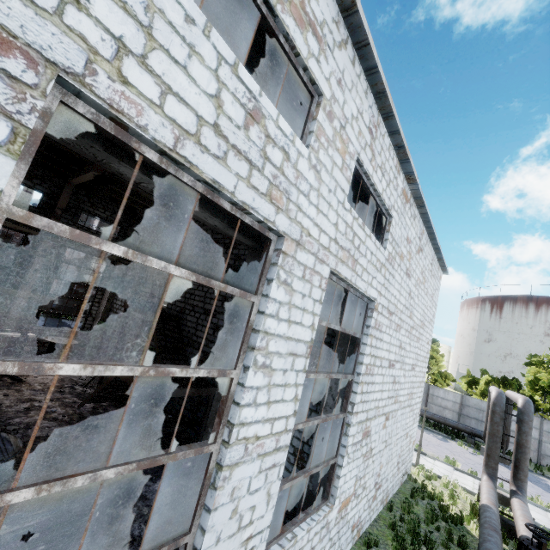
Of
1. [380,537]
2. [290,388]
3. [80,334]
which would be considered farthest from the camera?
[80,334]

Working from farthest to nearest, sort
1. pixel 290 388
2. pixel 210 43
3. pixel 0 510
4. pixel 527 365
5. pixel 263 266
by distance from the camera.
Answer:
pixel 527 365, pixel 0 510, pixel 290 388, pixel 263 266, pixel 210 43

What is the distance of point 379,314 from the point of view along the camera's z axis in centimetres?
793

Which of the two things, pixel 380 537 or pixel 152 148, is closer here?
pixel 152 148

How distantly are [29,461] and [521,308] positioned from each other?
100970 mm

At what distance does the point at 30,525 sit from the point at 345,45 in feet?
30.7

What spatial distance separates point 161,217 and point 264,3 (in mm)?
16340

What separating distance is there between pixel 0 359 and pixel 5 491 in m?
1.02

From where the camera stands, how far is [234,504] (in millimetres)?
3838

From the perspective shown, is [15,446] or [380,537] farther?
[380,537]

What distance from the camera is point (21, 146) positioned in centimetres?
183

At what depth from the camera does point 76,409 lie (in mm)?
10891

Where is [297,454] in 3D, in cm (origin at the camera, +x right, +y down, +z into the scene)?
(69, 547, 839)

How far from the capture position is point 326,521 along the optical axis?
253 inches

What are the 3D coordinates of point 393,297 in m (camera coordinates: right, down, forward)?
(3.80, 0.73, 8.84)

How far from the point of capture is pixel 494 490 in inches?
467

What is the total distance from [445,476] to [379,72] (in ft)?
64.1

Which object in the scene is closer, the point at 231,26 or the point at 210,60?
the point at 210,60

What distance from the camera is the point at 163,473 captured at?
327 inches

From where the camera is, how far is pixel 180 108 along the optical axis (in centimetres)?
267

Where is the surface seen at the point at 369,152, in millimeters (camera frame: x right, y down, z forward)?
(2170, -2799, 6285)

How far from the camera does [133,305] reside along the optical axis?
14.0m

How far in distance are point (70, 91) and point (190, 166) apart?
3.40 feet
